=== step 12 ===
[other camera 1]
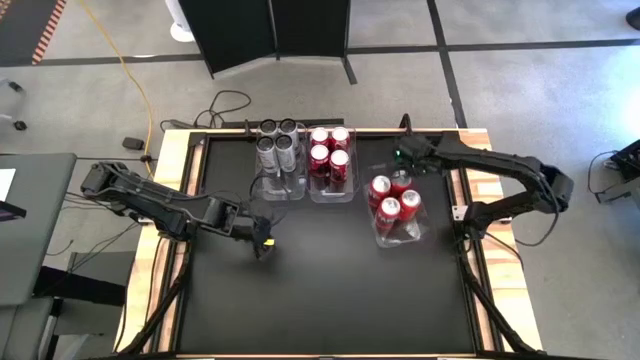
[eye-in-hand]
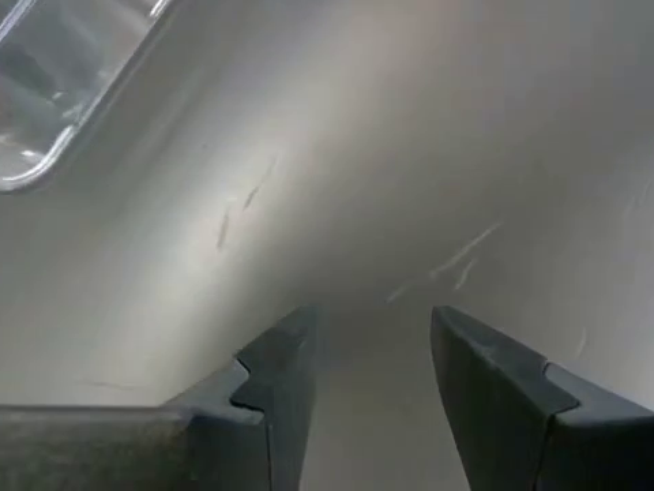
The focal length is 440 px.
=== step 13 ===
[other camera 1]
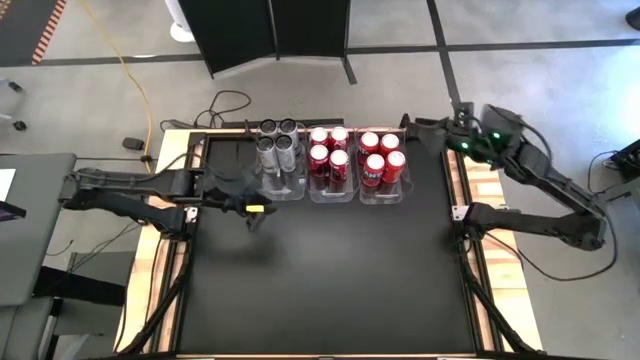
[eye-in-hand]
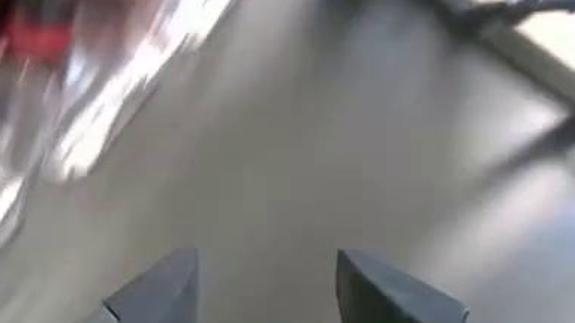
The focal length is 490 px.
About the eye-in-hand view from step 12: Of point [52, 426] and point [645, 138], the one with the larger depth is point [645, 138].
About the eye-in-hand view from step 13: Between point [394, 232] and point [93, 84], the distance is 0.274 meters.
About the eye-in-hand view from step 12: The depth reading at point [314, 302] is 0.202 meters.
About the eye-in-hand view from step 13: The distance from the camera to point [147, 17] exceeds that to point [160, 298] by 0.335 meters.
